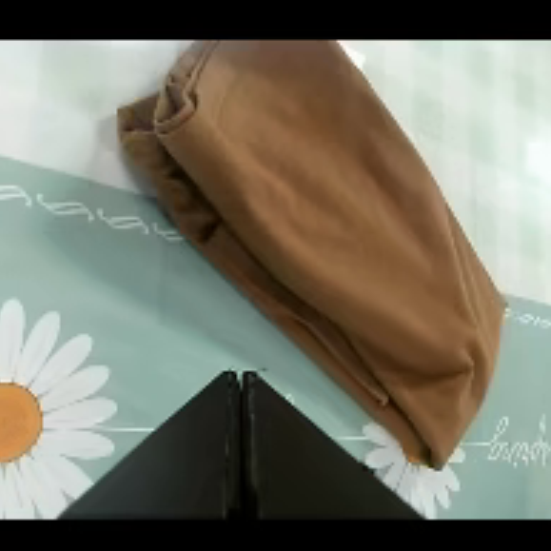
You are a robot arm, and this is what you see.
Prompt: Could you tell me how far apart the point at (107,89) and the point at (498,461) really are (cm)? Tell me briefly.
Response: 43.4 cm

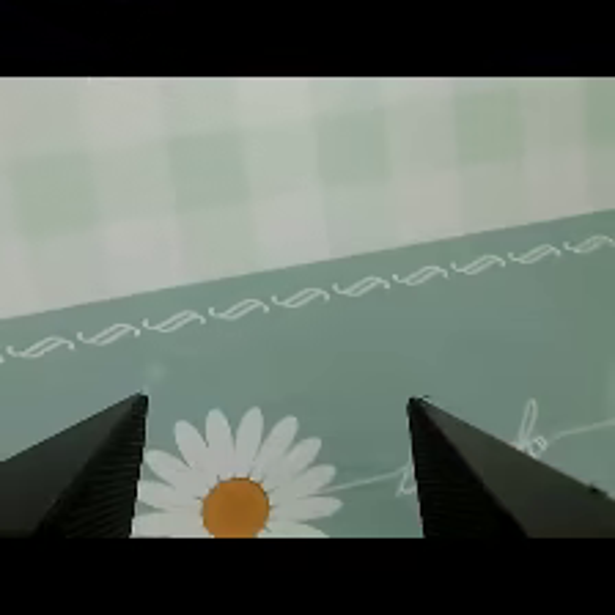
Prompt: Could you tell me how far apart the point at (366,317) and the point at (569,352) really are (cm)? Tell me briefly.
Response: 13.0 cm

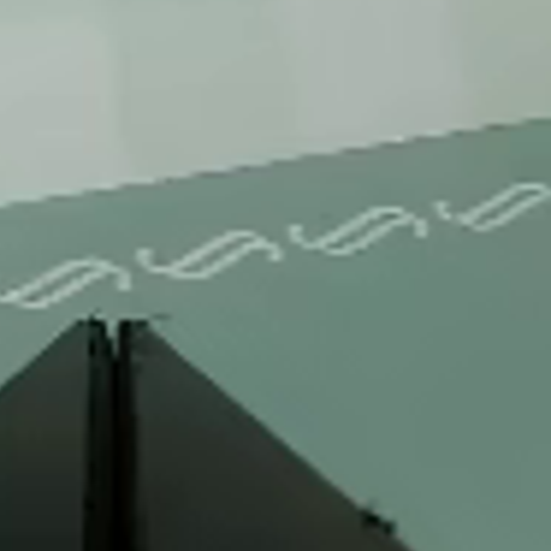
Prompt: Could you tell me how far apart the point at (459,423) and the point at (465,204) really are (cm)? Tell me briefly.
Response: 5.1 cm

